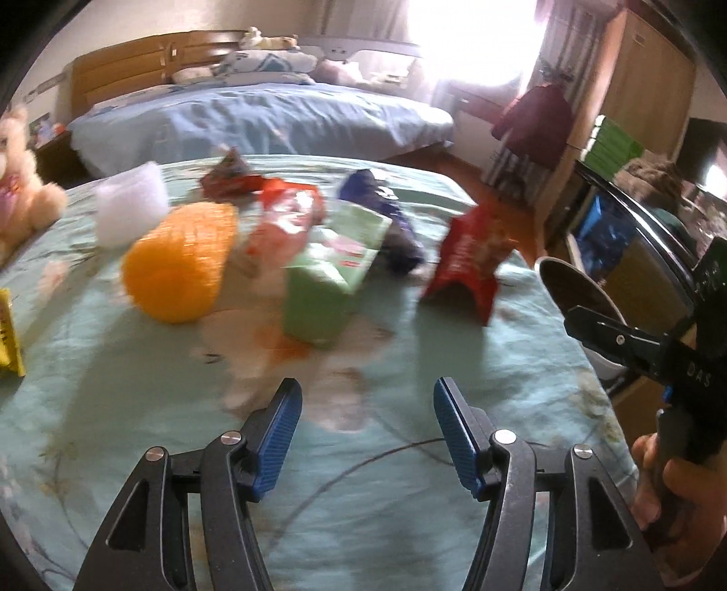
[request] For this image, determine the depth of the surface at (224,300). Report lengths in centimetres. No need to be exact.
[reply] 16 centimetres
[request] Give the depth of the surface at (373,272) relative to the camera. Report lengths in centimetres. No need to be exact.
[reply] 21 centimetres
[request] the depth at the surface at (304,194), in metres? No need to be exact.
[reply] 0.20 metres
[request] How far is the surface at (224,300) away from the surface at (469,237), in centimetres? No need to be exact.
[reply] 17 centimetres
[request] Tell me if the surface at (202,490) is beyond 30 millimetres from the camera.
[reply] yes
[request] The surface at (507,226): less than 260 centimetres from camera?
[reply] yes
